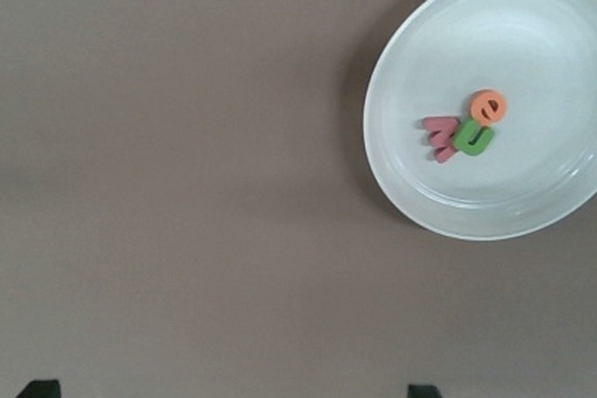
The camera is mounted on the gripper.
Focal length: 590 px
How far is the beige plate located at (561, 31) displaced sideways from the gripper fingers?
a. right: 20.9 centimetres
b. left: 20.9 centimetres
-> a. right: 20.9 centimetres
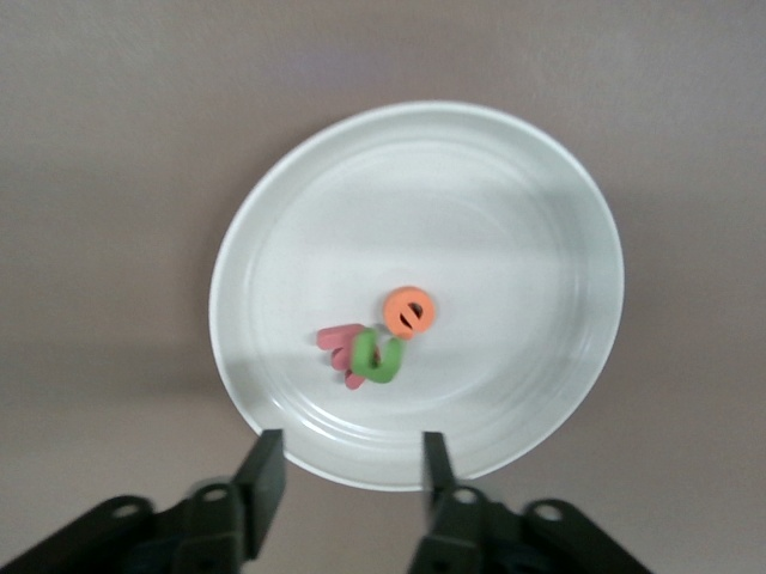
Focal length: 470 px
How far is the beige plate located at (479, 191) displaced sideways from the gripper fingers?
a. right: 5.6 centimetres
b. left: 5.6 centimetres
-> a. right: 5.6 centimetres
